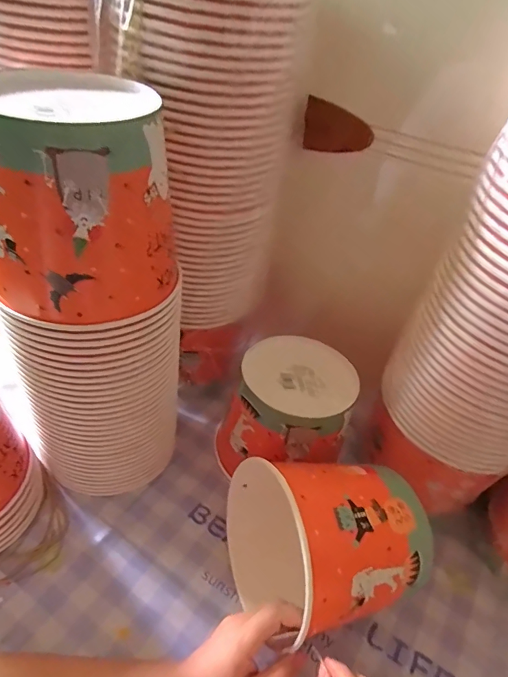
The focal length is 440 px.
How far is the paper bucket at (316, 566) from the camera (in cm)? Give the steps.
Edge pixels: (228, 552), (432, 552)
Actual span ≈ 19.6 cm
Span in the image = 432 - 228 = 204 px
Depth = focal length × actual span / span in the image = 440 × 19.6 / 204 = 42.3 cm
